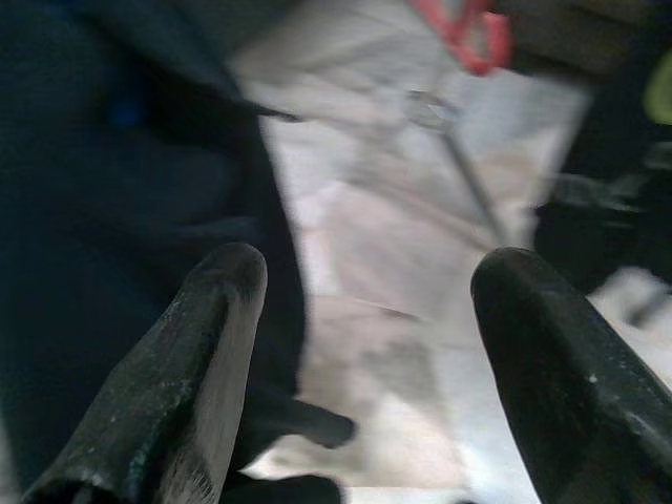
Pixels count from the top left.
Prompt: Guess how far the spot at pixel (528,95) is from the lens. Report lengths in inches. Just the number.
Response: 34.1

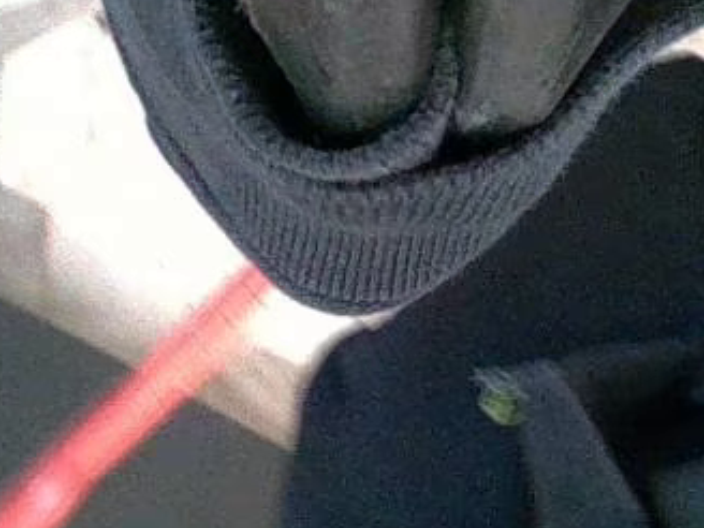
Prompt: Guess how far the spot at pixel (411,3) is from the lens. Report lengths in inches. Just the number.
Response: 2.5

